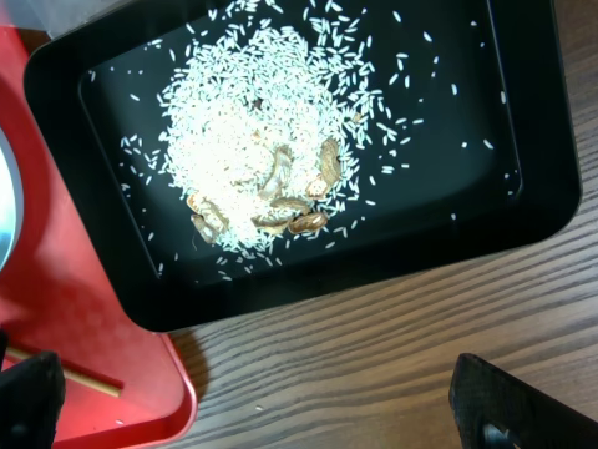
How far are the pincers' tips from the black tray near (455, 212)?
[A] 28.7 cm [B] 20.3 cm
[B] 20.3 cm
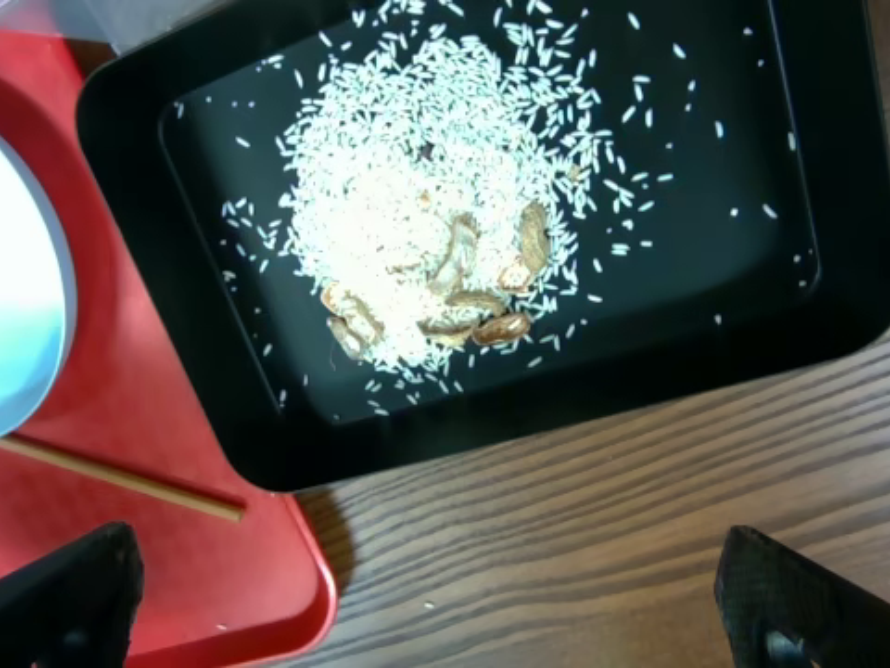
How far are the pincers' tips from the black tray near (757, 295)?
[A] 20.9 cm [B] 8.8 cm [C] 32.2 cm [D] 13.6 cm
[A] 20.9 cm
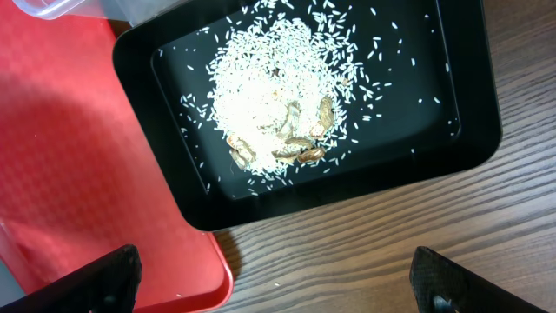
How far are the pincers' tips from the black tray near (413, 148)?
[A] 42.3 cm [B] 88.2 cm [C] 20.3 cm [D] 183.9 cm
[C] 20.3 cm
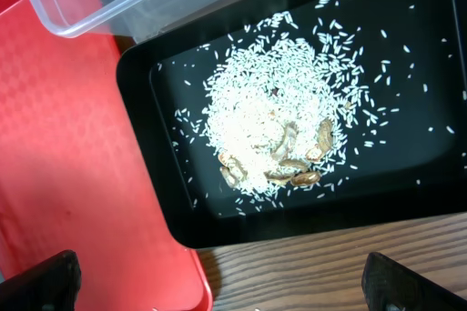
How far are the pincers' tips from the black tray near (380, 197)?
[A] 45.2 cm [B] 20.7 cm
[B] 20.7 cm
